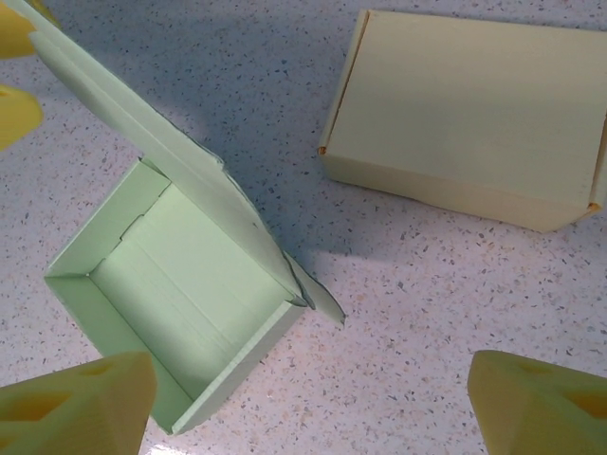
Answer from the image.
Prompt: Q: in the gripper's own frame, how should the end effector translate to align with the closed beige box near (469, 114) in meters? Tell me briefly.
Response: Move the gripper 0.090 m right and 0.040 m up.

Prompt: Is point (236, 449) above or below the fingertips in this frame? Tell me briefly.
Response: Point (236, 449) appears below the fingertips in the frame.

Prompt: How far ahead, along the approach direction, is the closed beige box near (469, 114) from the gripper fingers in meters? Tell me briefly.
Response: 0.145 m along the approach axis.

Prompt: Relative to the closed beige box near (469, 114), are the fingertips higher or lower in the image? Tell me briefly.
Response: The fingertips are lower in the image.

